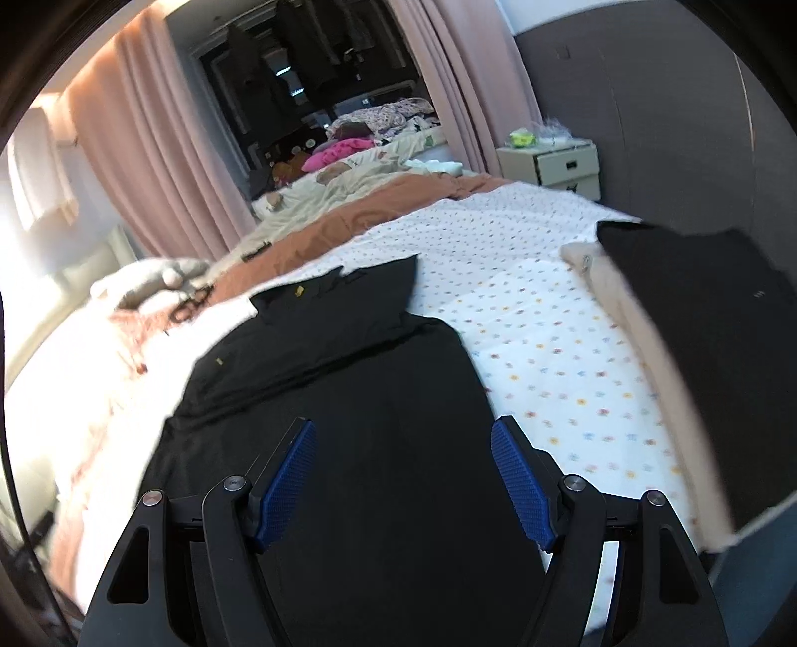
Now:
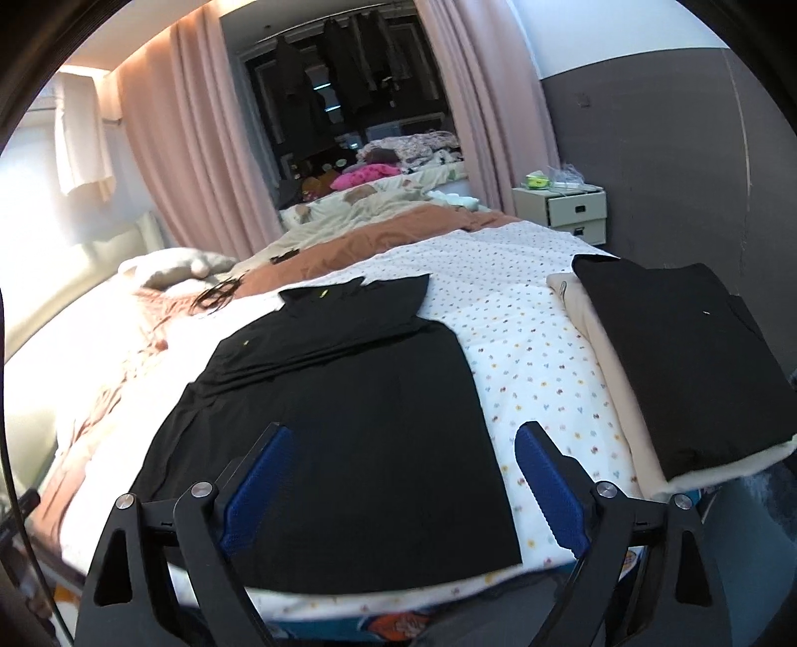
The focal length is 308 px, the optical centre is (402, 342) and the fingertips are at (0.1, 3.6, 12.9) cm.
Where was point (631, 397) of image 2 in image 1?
[692, 408]
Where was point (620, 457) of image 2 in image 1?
[682, 493]
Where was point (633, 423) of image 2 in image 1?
[695, 443]
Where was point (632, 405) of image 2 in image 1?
[693, 419]
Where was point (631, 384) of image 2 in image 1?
[691, 390]
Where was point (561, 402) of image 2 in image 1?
[607, 428]
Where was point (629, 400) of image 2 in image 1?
[689, 412]
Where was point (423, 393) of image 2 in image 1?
[425, 429]
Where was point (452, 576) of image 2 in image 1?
out of view
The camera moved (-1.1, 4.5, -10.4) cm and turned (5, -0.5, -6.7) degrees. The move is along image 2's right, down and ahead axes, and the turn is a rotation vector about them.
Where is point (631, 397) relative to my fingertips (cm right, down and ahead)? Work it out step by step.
In image 1: (692, 408)
Lens distortion: too large to triangulate
Depth ≈ 25.0 cm
Right of the camera ≈ 23.8 cm
Down from the camera ≈ 5.7 cm
Offset = (right, down, depth) − fingertips = (23.8, 5.7, 25.0) − (0.1, 3.6, 12.9) = (23.7, 2.1, 12.1) cm
Between the fingers? no
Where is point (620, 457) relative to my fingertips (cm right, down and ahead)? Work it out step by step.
In image 1: (682, 493)
Lens distortion: too large to triangulate
Depth ≈ 23.8 cm
Right of the camera ≈ 22.2 cm
Down from the camera ≈ 11.7 cm
Offset = (right, down, depth) − fingertips = (22.2, 11.7, 23.8) − (0.1, 3.6, 12.9) = (22.1, 8.1, 10.9) cm
Between the fingers? no
